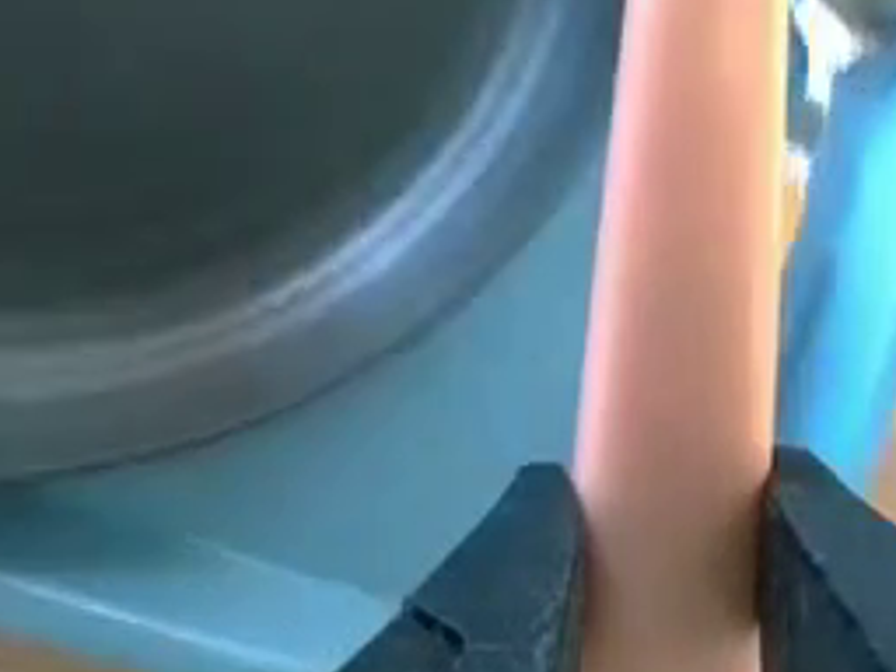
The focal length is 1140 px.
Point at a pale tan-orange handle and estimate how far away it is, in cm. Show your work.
Location: (680, 358)
Opposite edges: (592, 331), (774, 341)
Apparent size = √((774 - 592)² + (341 - 331)²) = 182 px
Actual size ≈ 1.6 cm
Depth = focal length × actual size / apparent size = 1140 × 1.6 / 182 = 10.0 cm
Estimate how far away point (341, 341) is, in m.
0.201
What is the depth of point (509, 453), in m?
0.252
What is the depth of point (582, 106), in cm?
21.9
